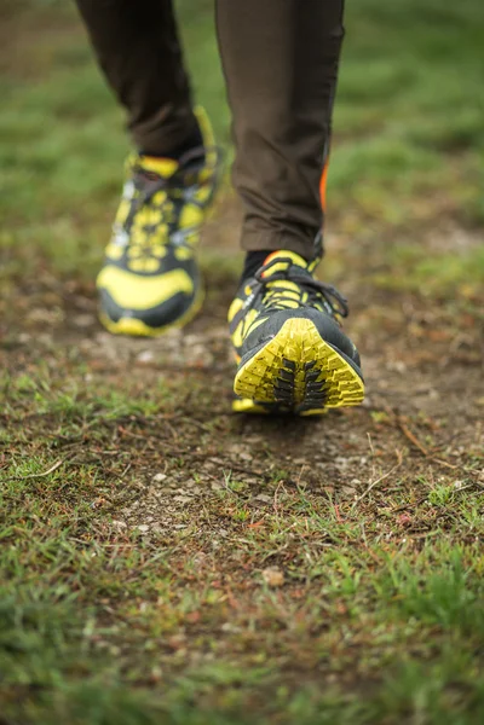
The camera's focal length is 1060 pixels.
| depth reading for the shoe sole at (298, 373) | 31.8 inches |
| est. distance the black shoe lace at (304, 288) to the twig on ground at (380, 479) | 6.6 inches |
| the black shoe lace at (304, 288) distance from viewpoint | 34.3 inches |
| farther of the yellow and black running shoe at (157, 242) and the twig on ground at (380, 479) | the yellow and black running shoe |
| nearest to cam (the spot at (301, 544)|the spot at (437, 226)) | the spot at (301, 544) |
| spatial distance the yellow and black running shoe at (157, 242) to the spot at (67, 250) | 7.5 inches |
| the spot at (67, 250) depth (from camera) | 48.8 inches |
